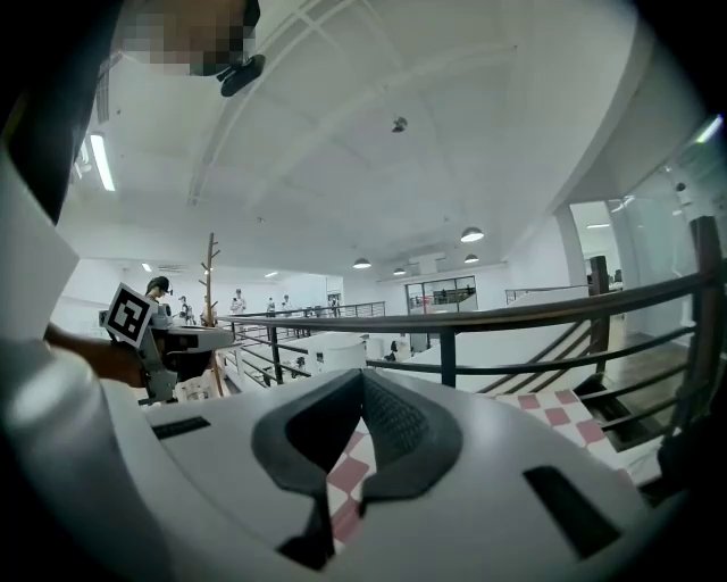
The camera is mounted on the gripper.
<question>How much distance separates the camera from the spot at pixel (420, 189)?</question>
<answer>351 cm</answer>
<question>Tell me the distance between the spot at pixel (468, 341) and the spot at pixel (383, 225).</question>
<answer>418 cm</answer>
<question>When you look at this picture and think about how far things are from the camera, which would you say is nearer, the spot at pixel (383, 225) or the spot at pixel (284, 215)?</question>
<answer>the spot at pixel (284, 215)</answer>
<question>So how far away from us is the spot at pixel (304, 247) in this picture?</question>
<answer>515 cm</answer>
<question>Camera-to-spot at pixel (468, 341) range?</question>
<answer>184 cm</answer>
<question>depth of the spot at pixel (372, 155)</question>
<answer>259 cm</answer>
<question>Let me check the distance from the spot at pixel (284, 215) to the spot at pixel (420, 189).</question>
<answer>343 cm</answer>
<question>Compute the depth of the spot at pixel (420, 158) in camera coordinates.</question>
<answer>266 cm</answer>
